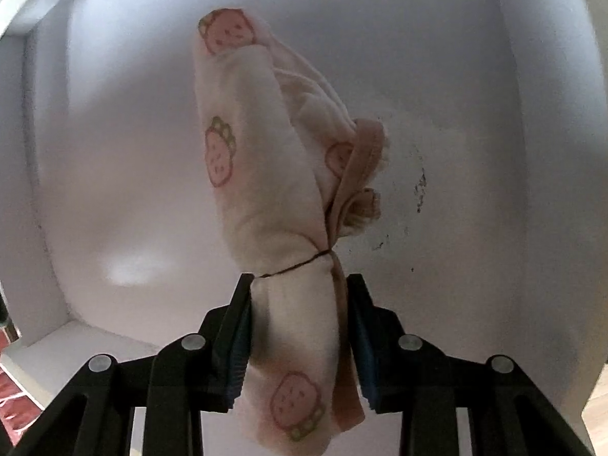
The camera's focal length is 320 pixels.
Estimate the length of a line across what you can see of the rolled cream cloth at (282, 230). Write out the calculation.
Real size ≈ 4.8 cm
Endpoints: (224, 239), (375, 218)
Apparent size = √((375 - 224)² + (239 - 218)²) = 152 px
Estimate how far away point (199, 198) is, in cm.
16.2
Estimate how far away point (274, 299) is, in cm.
8.6
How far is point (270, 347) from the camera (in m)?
0.084
